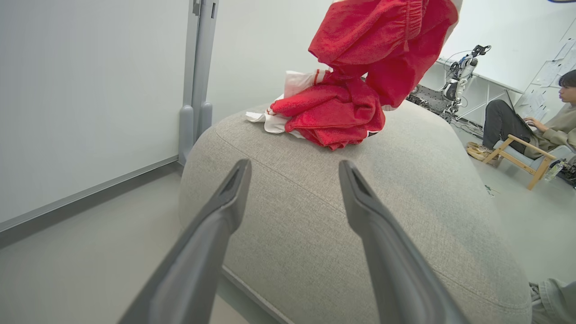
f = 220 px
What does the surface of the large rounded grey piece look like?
It looks like finely woven, slightly speckled fabric with a seam running across it.
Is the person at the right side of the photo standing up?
No, they're sitting.
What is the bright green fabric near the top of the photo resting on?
The bright fabric is red, not green, and some of it rests on a rounded grey upholstered piece.
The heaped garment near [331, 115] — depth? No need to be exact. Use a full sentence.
In camera coordinates, the heaped garment near [331, 115] has a depth of 32 cm.
